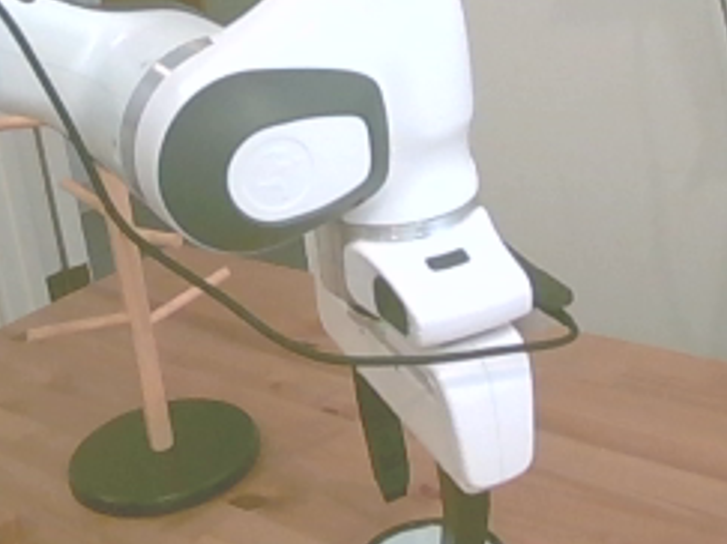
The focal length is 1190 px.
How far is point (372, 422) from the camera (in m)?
0.704
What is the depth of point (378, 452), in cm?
70.7
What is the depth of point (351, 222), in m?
0.586
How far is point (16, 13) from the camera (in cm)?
56.8
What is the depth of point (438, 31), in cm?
55.7
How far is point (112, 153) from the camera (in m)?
0.570
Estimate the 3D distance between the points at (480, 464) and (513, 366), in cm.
4.9
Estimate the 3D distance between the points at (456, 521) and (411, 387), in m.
0.077
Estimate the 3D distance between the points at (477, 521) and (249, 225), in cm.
22.7
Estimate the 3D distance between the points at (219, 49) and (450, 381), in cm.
18.6
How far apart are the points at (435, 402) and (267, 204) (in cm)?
14.2
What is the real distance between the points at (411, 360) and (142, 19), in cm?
22.2
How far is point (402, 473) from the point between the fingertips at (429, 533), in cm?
4.3
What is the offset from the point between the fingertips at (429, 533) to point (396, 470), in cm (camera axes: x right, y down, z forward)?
-1.8, -2.8, 2.9
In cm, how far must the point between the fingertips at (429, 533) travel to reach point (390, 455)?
5.0
